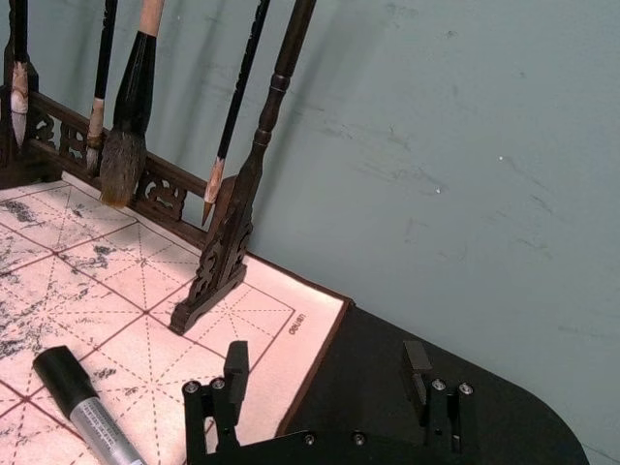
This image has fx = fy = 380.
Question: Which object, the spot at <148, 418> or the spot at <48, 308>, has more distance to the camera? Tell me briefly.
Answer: I'd go with the spot at <48, 308>.

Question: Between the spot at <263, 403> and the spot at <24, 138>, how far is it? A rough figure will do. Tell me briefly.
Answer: 33cm

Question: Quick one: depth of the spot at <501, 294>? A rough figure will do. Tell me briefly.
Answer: 38cm, roughly.

